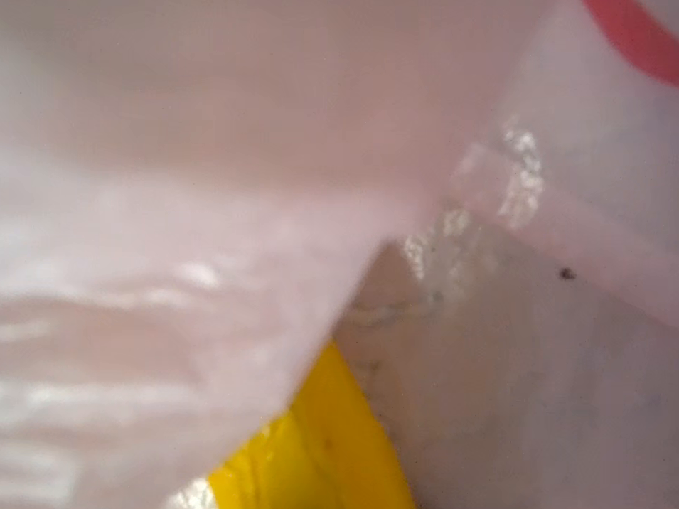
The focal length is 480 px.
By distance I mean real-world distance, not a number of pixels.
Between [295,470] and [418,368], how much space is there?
0.03 metres

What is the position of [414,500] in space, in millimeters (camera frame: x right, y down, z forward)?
(15, 48, 97)

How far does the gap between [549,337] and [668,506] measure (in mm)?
39

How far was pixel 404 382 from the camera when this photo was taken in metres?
0.09

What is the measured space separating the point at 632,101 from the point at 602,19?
0.041ft

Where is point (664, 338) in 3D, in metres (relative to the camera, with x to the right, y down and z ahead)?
(0.056, 0.014, 0.082)

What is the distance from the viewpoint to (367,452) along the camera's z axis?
0.278ft

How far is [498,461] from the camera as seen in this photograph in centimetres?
9.2

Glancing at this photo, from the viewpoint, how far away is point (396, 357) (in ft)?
0.30

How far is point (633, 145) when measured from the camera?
0.08 meters

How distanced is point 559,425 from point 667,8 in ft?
0.22

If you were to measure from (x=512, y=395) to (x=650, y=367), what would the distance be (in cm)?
2.4

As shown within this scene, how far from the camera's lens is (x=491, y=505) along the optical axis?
0.09 metres

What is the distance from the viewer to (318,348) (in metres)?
0.09

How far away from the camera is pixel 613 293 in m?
0.08

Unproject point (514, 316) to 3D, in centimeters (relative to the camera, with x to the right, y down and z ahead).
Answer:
(3.1, 1.1, 8.6)

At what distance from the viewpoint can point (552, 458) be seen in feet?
0.30

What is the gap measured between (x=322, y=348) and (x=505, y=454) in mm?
40
